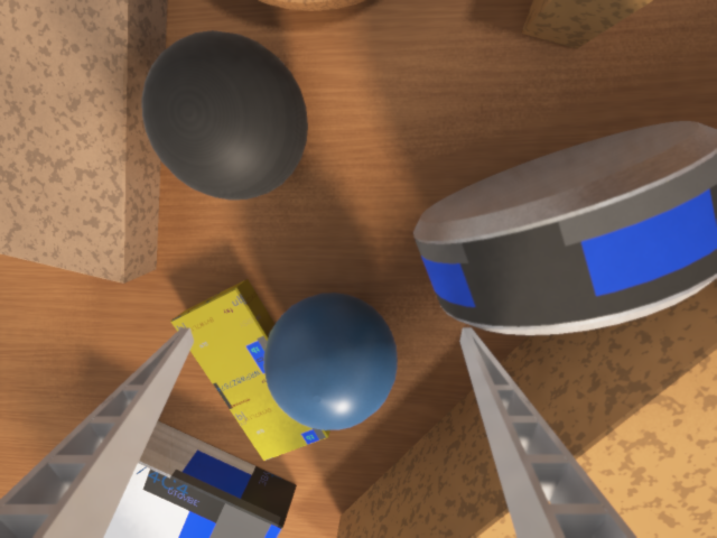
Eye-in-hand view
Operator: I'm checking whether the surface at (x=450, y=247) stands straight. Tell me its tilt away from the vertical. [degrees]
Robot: 40°.
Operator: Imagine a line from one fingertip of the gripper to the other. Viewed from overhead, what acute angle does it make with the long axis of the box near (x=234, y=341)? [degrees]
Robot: 62°.
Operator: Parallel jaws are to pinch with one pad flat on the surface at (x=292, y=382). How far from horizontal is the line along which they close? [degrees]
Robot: 67°.
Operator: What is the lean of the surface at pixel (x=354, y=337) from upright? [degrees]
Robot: 38°.
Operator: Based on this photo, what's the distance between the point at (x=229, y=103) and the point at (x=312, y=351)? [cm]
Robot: 8.5cm.
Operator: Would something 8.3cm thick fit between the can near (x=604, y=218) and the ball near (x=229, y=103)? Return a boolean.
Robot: False
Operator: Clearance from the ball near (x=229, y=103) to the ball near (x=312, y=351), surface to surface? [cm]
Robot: 4.6cm.
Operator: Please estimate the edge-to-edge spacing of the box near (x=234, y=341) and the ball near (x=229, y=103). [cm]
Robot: 4.4cm.
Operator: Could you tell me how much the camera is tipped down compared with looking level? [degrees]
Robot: 73°.
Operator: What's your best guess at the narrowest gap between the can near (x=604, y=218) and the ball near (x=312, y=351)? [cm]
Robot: 2.6cm.
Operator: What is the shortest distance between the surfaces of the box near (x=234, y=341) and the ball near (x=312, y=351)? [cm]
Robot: 0.5cm.
